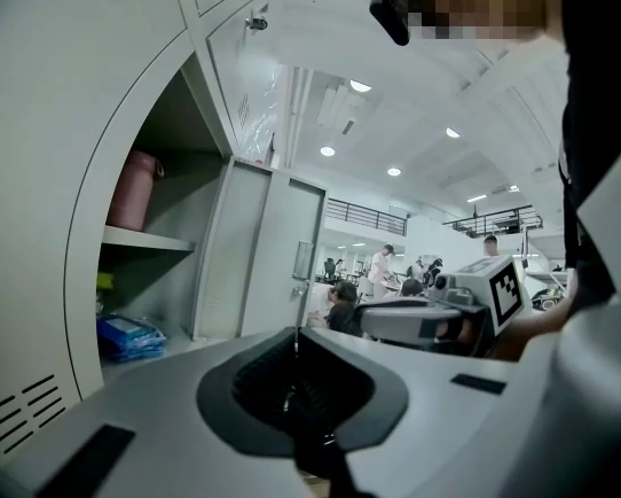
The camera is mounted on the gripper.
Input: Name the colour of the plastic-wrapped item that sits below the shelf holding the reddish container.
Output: Blue
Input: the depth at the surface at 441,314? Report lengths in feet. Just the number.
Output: 0.5
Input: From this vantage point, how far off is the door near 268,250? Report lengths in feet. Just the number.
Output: 1.3
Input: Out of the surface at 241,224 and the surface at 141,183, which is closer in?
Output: surface at 141,183
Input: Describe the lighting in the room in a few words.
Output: Bright, from white ceiling lights
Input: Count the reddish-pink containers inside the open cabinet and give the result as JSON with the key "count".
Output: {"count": 1}
